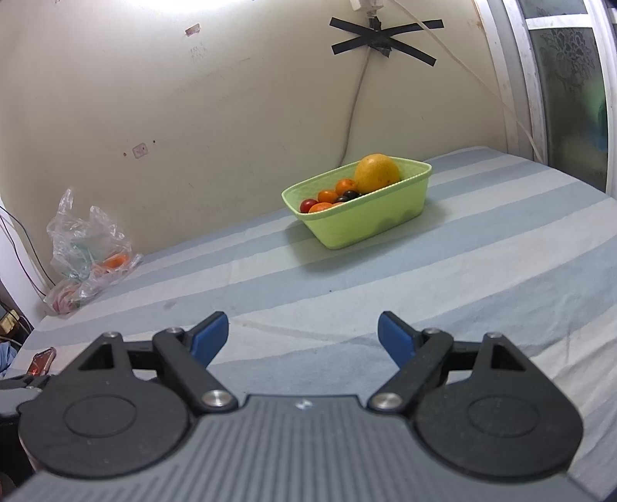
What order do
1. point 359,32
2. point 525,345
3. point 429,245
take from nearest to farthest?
point 525,345
point 429,245
point 359,32

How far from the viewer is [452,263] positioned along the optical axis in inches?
8.99

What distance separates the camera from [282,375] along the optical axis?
0.193 metres

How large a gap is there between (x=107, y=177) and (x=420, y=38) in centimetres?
69.9

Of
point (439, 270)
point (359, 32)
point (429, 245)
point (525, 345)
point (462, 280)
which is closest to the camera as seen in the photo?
point (525, 345)

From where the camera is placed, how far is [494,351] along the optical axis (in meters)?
0.074

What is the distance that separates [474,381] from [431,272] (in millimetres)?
187

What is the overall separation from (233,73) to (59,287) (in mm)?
610

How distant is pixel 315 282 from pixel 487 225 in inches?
7.50

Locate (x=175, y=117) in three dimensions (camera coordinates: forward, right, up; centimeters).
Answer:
(46.5, -24.1, 24.8)

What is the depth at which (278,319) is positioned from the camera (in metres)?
0.251

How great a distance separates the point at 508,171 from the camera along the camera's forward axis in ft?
1.119

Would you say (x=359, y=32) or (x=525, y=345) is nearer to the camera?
(x=525, y=345)

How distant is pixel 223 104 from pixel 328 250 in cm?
34.1

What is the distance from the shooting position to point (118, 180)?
0.514m

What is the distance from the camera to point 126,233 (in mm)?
568

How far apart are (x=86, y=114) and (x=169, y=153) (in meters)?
0.239

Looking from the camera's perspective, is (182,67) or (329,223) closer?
(329,223)

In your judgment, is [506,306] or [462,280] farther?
[462,280]

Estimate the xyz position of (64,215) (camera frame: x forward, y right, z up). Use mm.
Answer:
(480, -540, 76)

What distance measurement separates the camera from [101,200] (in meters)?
0.530

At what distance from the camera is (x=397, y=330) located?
106mm

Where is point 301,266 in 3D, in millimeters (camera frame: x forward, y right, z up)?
(316, -1, -19)
